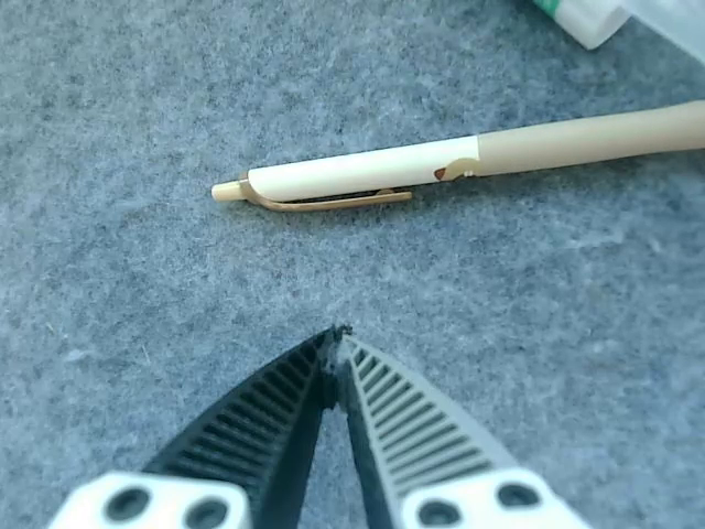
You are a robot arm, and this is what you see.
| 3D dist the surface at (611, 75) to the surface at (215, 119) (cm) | 11.7 |
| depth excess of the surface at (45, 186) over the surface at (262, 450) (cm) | 8.2 |
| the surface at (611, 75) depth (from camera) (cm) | 13.5 |
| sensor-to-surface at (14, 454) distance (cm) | 16.4 |
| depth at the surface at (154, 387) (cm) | 15.5 |
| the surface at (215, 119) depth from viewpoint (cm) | 16.0 |
